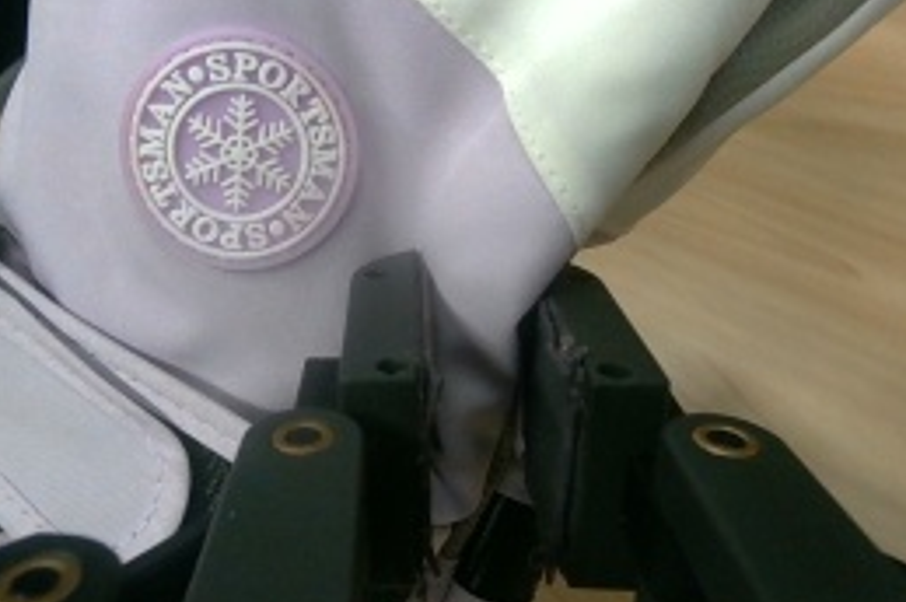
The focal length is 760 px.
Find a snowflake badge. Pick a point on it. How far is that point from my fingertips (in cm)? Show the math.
Where the fingertips would meet: at (453, 344), depth ~ 11.2 cm
Snowflake badge: at (236, 152), depth ~ 9.4 cm
Ahead = object depth - fingertip depth = 9.4 - 11.2 = -1.8 cm
Right of the fingertips ~ -2.8 cm
Down from the fingertips ~ -2.5 cm
Straight-line distance = sqrt(ahead**2 + right**2 + down**2) = sqrt((-1.8)**2 + (-2.8)**2 + (-2.5)**2) = 4.2 cm
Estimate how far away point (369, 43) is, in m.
0.094
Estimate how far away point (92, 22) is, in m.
0.095
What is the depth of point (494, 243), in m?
0.093
